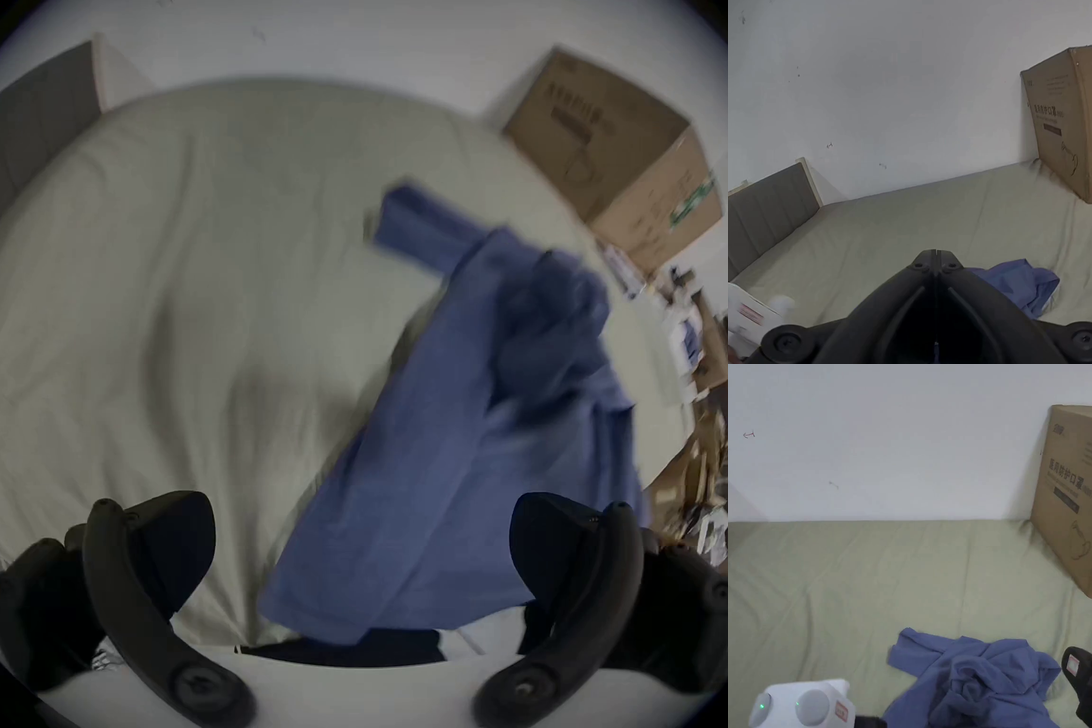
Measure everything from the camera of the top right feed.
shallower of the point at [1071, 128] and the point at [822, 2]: The point at [1071, 128].
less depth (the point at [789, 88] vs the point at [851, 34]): The point at [851, 34].
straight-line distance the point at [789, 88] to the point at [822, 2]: 65 cm.
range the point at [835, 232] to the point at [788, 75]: 115 cm.
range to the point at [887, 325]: 6 cm.
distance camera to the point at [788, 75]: 128 cm.
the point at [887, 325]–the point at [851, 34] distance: 144 cm.
